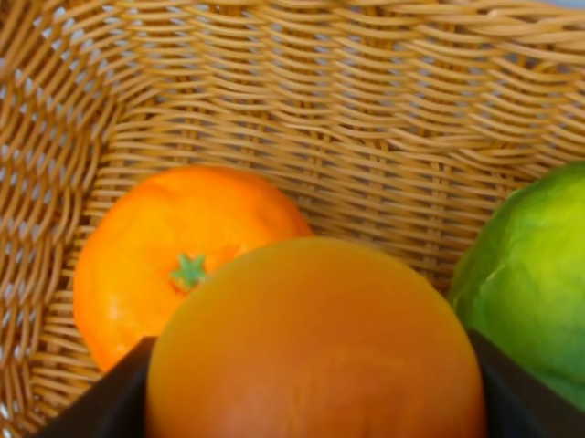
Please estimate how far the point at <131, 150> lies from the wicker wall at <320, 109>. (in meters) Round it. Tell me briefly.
roughly 0.08 m

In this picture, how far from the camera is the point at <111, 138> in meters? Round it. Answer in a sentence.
The point at <111, 138> sits about 0.23 m away.

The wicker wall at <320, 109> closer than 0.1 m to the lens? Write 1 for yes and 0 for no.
0

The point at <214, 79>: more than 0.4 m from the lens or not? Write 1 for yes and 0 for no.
0

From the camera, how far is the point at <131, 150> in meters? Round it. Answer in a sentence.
It's about 0.23 m away.

